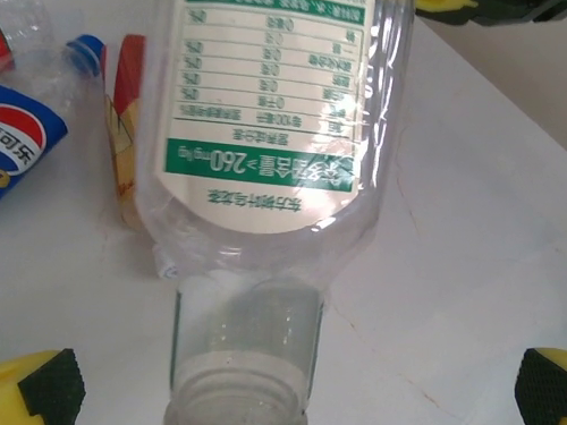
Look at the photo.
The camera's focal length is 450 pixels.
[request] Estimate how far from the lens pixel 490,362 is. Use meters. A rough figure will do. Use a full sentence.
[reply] Pixel 490,362 appears at a camera distance of 0.35 meters.
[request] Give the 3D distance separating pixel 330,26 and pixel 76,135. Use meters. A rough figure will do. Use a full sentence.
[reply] A straight line from pixel 330,26 to pixel 76,135 would be 0.31 meters long.
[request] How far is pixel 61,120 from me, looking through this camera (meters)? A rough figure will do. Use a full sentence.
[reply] In camera coordinates, pixel 61,120 has a depth of 0.30 meters.
